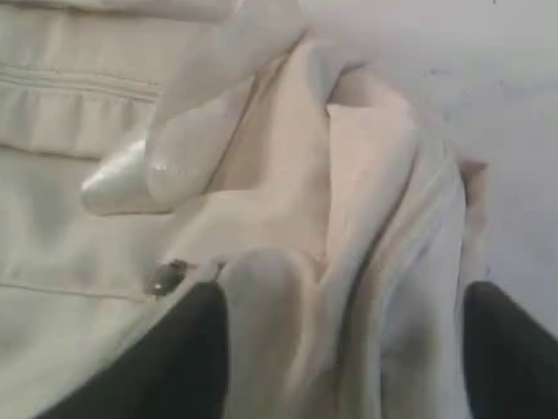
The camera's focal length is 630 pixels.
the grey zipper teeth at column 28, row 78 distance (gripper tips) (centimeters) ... 24.9
